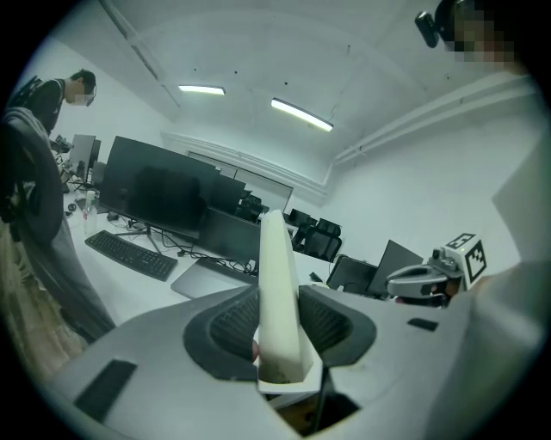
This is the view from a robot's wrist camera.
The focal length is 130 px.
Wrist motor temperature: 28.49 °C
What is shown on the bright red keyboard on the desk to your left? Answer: The keyboard on the desk is black, not red, and it just has ordinary keys.
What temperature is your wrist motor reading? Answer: 28.49 °C
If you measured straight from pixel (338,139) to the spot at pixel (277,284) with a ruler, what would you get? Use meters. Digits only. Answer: 3.70
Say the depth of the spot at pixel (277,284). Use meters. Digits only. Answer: 0.11
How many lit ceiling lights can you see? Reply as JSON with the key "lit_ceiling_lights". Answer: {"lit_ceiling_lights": 2}
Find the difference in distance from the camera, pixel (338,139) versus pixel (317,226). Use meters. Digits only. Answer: 1.13
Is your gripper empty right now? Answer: No, it's holding something.
